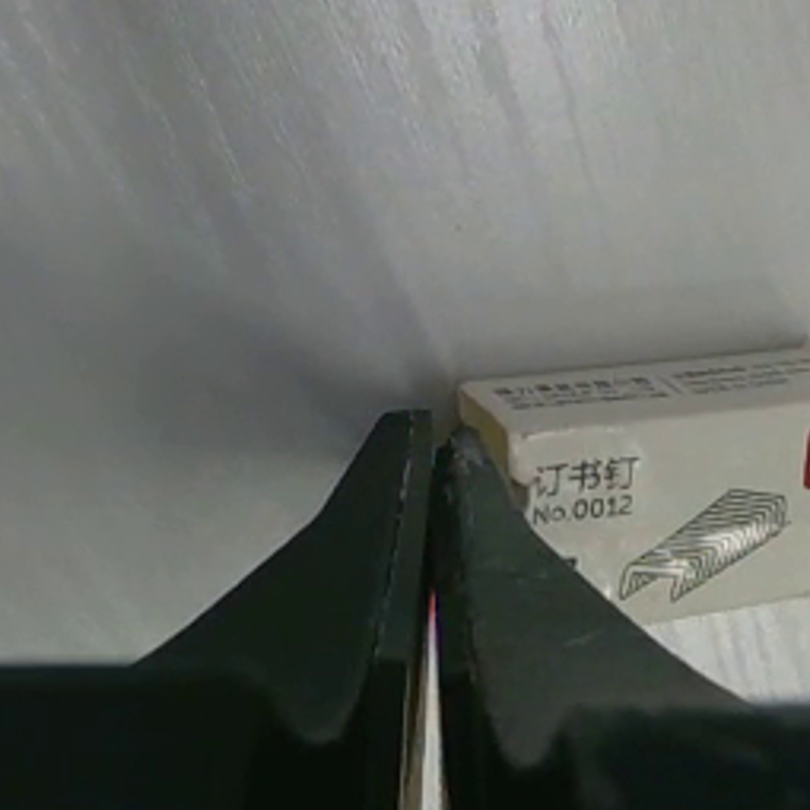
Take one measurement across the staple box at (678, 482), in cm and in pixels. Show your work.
Actual span ≈ 3.1 cm
Edge pixels: (666, 362), (693, 614)
Span in the image = √((693 − 666)² + (614 − 362)²) = 253 px
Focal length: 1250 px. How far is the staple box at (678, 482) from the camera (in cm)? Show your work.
Distance from the camera = focal length × actual span / span in the image = 1250 × 3.1 / 253 = 15.3 cm
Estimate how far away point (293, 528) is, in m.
0.150
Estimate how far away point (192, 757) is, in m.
0.033
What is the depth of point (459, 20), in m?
0.131
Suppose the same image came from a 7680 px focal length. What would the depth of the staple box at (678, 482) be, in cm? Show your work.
Distance from the camera = focal length × actual span / span in the image = 7680 × 3.1 / 253 = 94.1 cm
